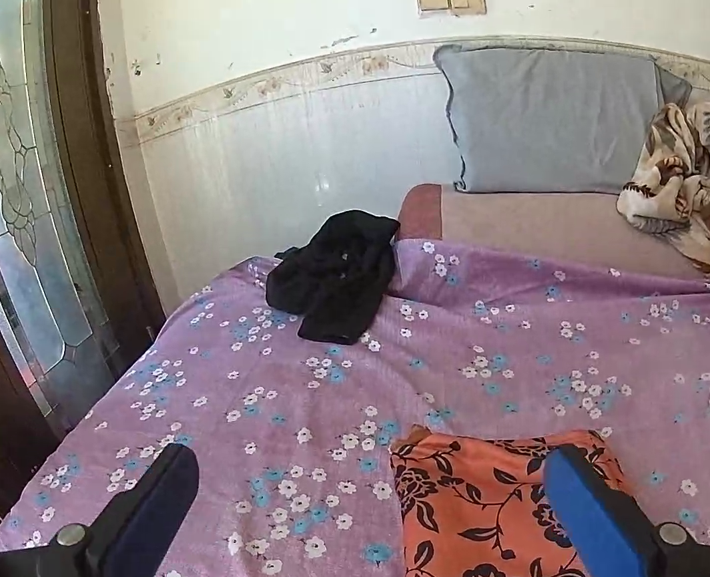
**For this image, is the camera closer to point (266,253) or not, when compared with point (654,200)? Yes or no?**
no

**Is point (538,439) in front of point (50,322), as seen from the camera? Yes or no?**
yes

**Report the depth value at point (371,228).**
approximately 88.8 centimeters

**How far into the scene is point (367,273), counting from the camera?**
approximately 83.1 centimeters

**In three-dimensional space, how far apart are point (538,439) and point (266,253)?**
approximately 98.1 centimeters

**Along the viewing direction, how far away is point (61,360)?**
approximately 87.1 centimeters

